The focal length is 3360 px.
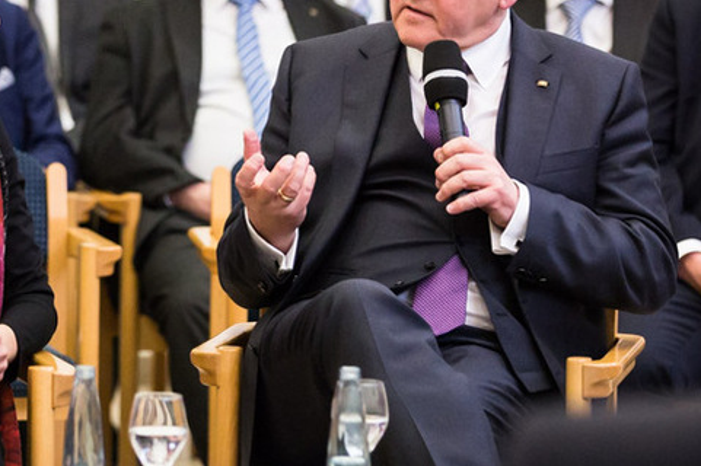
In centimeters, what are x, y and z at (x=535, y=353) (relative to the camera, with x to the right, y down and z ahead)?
(33, 22, 609)

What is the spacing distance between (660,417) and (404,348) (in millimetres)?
3498

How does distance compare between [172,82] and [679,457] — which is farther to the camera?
[172,82]

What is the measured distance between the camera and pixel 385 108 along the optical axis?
6.51 m

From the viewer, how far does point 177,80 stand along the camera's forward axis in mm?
9257

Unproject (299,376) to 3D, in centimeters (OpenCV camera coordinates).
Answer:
(-9, 25, 585)

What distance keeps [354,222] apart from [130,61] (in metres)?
3.01

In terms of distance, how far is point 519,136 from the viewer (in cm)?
630

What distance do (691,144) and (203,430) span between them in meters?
1.40

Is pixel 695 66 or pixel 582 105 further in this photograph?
pixel 695 66

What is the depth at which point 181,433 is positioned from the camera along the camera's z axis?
483 centimetres

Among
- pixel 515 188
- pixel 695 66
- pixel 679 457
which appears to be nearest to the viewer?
pixel 679 457

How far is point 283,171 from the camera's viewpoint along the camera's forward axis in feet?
19.2

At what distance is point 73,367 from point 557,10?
377cm

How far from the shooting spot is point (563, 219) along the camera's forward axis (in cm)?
597

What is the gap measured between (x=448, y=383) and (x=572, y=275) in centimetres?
59

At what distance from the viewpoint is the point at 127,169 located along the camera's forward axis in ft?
29.1

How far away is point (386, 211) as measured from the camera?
633 centimetres

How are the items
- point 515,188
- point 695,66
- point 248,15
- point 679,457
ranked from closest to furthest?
point 679,457 → point 515,188 → point 695,66 → point 248,15

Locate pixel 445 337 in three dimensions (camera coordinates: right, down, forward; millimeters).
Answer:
(173, 190, 6150)

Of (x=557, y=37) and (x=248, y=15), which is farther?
(x=248, y=15)

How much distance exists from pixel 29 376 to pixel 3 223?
46 cm

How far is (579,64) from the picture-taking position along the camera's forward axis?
21.4ft
